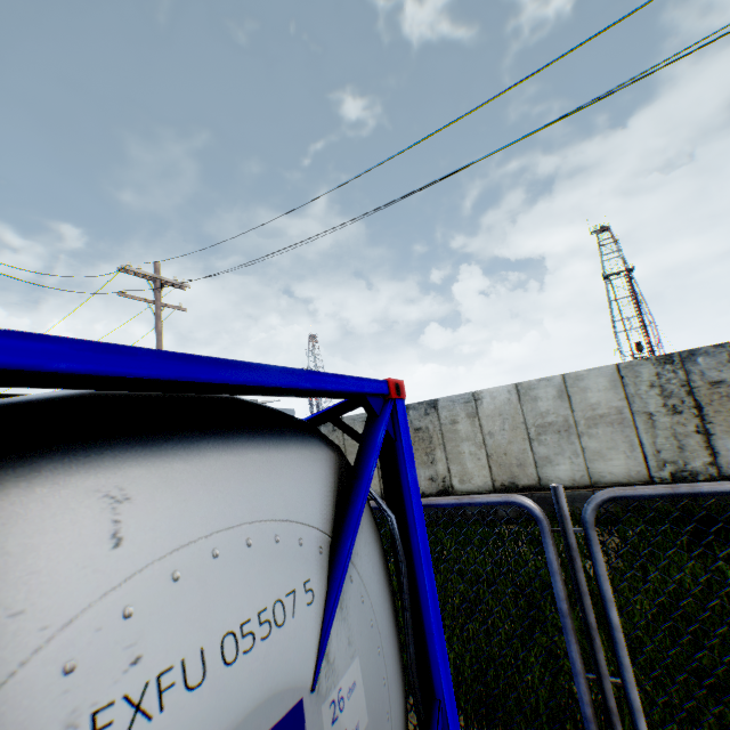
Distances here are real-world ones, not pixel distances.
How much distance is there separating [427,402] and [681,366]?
6.37 meters

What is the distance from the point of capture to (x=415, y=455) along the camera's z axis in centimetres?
1170

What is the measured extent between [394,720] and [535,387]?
31.3 ft

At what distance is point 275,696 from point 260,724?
0.08 m

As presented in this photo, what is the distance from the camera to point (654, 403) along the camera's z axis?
8734 millimetres

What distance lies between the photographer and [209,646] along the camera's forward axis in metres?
1.06

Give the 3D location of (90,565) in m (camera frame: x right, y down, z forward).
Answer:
(-0.70, 0.51, 0.94)

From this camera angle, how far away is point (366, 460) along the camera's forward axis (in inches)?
79.4

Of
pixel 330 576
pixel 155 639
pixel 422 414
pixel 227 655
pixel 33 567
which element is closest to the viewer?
pixel 33 567

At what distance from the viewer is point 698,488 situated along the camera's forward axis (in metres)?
1.88

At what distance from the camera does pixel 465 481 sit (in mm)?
10812

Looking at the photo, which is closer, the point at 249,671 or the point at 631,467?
the point at 249,671

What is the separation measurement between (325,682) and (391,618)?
2.76 ft

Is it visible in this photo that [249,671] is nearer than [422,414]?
Yes

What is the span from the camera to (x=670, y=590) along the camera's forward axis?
4578mm

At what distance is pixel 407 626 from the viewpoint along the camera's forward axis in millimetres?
2182

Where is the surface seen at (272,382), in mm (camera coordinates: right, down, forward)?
(-376, 71, 1476)

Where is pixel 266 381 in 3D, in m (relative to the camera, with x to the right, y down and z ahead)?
(-0.39, 0.07, 1.45)

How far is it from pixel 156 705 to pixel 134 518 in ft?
1.50

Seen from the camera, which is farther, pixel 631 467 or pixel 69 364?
pixel 631 467

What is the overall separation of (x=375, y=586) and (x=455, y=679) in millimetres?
3203

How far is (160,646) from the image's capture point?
97cm

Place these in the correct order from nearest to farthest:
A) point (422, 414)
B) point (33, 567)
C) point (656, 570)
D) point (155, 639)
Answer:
point (33, 567) → point (155, 639) → point (656, 570) → point (422, 414)
